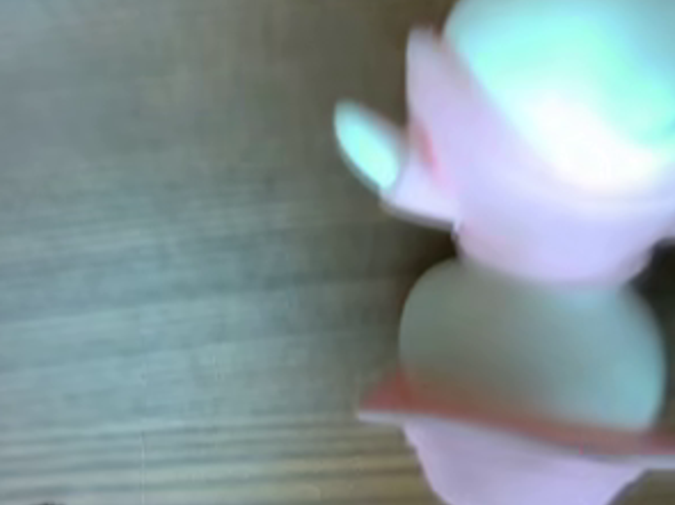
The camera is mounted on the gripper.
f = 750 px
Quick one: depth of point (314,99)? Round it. 15 cm.
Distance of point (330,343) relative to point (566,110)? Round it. Approximately 9 cm.
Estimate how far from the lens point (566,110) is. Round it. About 10 cm.
